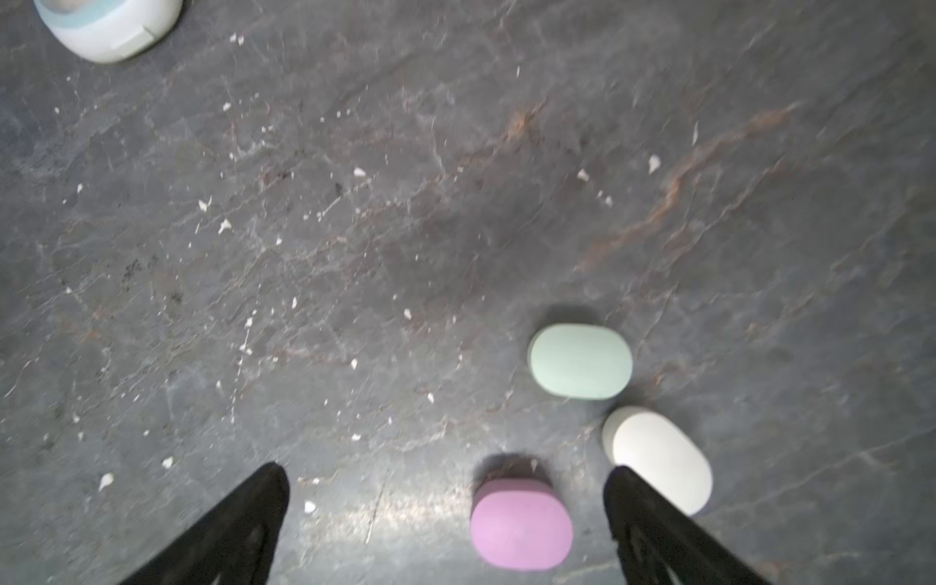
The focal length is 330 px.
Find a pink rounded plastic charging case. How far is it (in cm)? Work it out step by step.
Pixel: (521, 520)
Opposite edges: (470, 525), (572, 525)
Span in pixels = 572 - 470 = 102 px
Actual span ≈ 6.0 cm
Distance from the camera = focal length * actual span / span in pixels = 330 * 6.0 / 102 = 19.4 cm
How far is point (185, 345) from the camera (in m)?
0.248
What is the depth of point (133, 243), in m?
0.259
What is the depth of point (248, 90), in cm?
25.9
